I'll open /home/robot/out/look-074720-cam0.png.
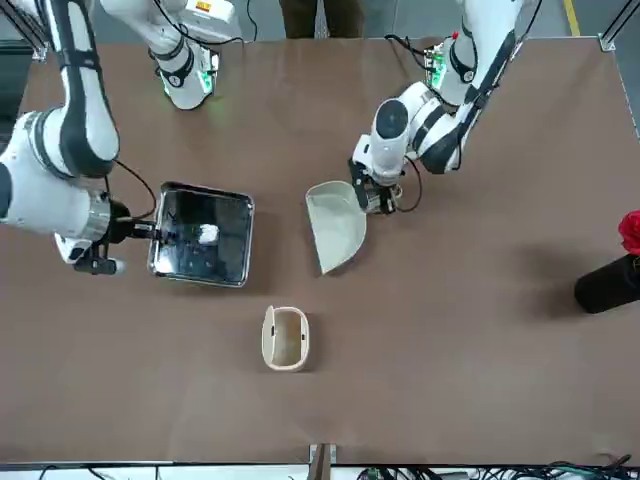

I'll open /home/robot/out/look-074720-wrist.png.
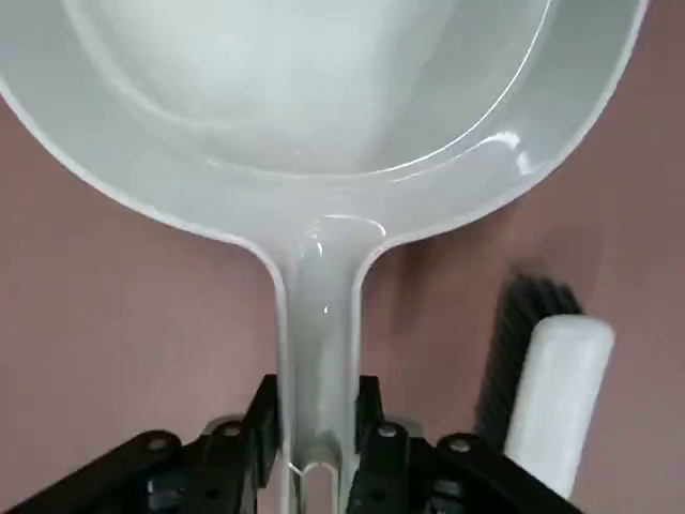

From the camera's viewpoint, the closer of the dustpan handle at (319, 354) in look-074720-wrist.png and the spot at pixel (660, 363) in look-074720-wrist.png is the dustpan handle at (319, 354) in look-074720-wrist.png.
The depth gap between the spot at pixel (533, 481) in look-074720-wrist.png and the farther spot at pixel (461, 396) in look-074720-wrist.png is 0.168 m.
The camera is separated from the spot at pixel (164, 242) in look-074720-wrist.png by 0.234 m.
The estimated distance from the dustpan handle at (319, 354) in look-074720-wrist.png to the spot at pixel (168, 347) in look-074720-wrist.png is 0.147 m.
